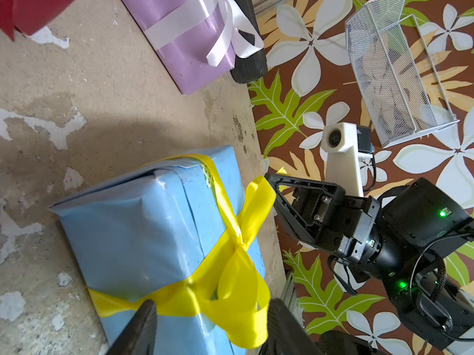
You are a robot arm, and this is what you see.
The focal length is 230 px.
Question: aligned with the yellow ribbon within 1 cm? Yes or no?
Answer: no

Question: Is the tied white bow beyond where the jaws end up after a 10 cm advance along their pointing direction? Yes or no?
Answer: yes

Question: Where does the light blue gift box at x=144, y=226 sit laterally compared with the fingertips? Reply in plain English.
Answer: Looks like 3.6 cm to the left.

Question: To aim the TCP right at the tied white bow, is that up or down in the image? Reply in plain English.
Answer: Up, in the camera frame.

